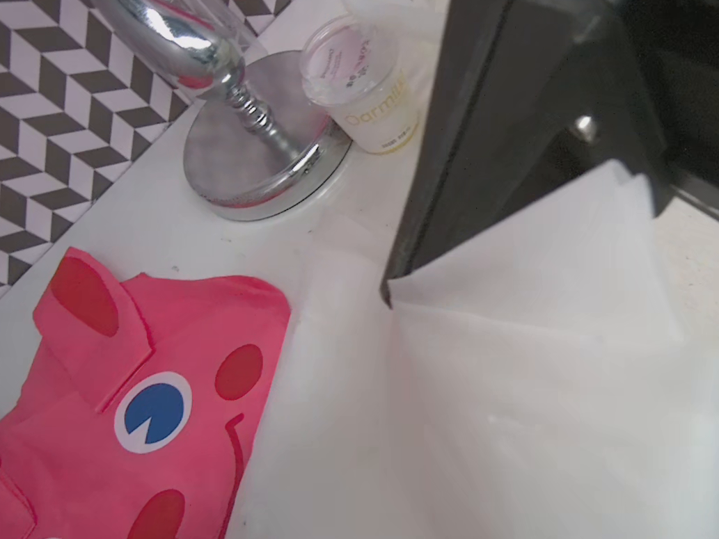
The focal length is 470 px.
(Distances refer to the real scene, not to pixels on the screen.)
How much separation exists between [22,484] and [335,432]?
0.232 m

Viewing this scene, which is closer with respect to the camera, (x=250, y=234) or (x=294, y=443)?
(x=294, y=443)

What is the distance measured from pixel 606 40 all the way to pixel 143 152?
1.664 ft

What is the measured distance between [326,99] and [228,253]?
0.445ft

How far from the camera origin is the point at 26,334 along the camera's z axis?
45.7 centimetres

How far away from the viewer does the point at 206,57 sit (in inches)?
13.47

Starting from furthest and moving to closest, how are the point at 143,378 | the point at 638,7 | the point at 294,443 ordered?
the point at 143,378 > the point at 294,443 > the point at 638,7

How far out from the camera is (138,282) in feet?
1.335

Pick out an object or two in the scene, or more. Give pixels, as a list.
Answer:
- white raincoat [500, 424]

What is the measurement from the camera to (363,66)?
1.031ft

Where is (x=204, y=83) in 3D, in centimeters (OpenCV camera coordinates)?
(-10.0, -12.0, 35.4)

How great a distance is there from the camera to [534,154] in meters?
0.092

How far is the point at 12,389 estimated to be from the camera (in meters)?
0.436

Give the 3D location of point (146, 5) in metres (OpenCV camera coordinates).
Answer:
(-0.125, -0.152, 0.326)

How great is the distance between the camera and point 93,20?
45.6cm

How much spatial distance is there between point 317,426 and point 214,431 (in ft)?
0.258

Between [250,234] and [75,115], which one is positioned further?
[75,115]

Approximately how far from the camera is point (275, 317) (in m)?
0.335
